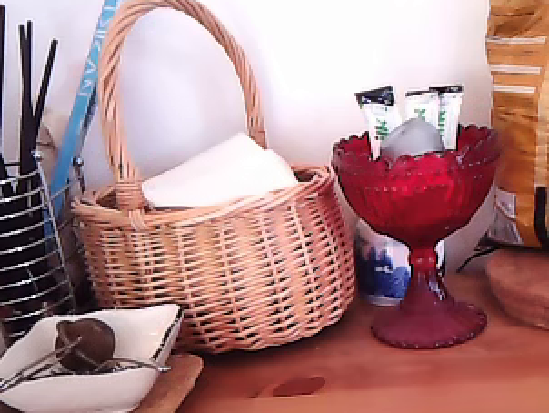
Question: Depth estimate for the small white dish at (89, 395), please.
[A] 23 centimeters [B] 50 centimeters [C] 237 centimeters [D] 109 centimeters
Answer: B

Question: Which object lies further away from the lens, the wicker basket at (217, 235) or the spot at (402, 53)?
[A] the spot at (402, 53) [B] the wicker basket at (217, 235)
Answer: A

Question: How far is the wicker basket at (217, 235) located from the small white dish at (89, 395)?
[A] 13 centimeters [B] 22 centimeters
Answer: A

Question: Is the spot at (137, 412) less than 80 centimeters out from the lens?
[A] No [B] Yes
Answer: B

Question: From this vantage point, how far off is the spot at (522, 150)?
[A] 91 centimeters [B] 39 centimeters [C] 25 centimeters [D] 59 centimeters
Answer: D

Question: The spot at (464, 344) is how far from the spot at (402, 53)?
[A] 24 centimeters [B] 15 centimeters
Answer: A

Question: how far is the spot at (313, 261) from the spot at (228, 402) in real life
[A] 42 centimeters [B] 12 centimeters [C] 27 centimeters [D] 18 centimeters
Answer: B

